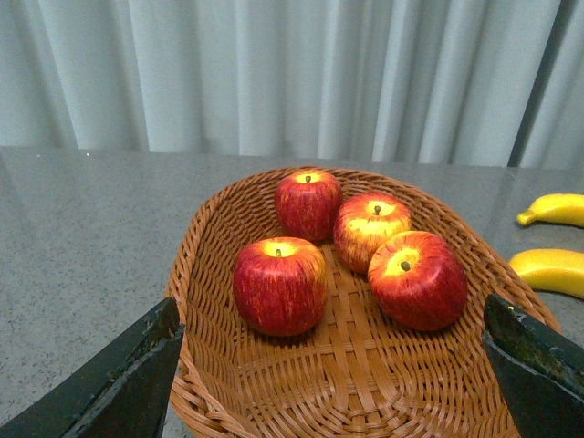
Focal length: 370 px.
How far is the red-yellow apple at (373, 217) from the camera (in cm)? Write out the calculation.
Physical size: about 7.4 cm
Edge pixels: (338, 255), (394, 197)
Size in the image = sqrt((394 - 338)^2 + (255 - 197)^2) = 81 px
Depth = focal length * physical size / size in the image = 370 * 7.4 / 81 = 33.8 cm
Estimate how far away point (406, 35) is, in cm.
55.5
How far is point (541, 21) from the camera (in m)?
0.535
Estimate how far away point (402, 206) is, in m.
0.324
